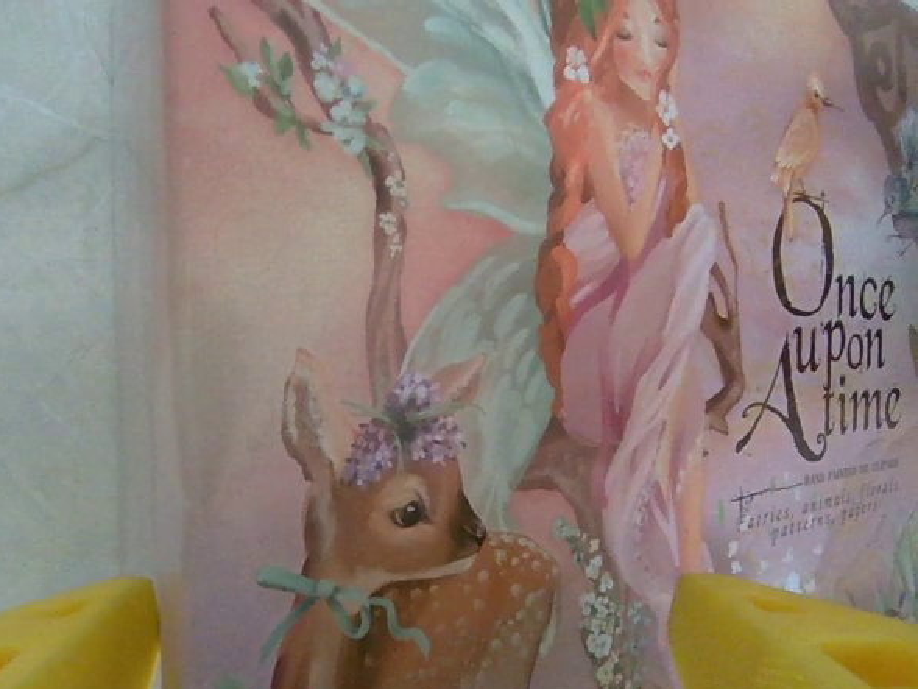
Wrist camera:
To be in line with the lid at pixel x=264, y=234, the fingertips should slide 0.7 in to the left.
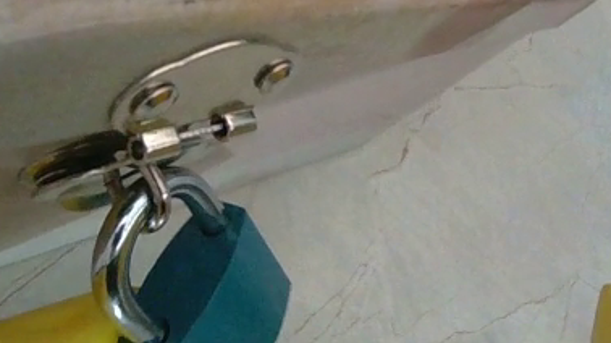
To be in line with the padlock at pixel x=207, y=313, the fingertips should slide 0.8 in to the left.
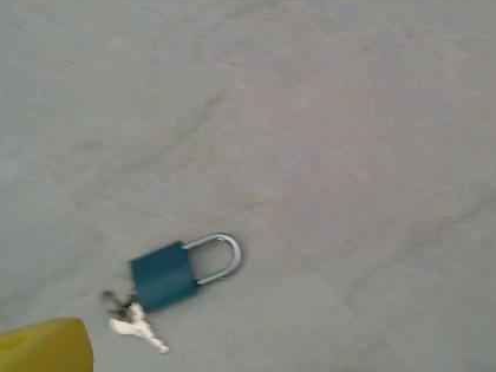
To be in line with the padlock at pixel x=167, y=273, the fingertips should slide 2.6 in to the left.
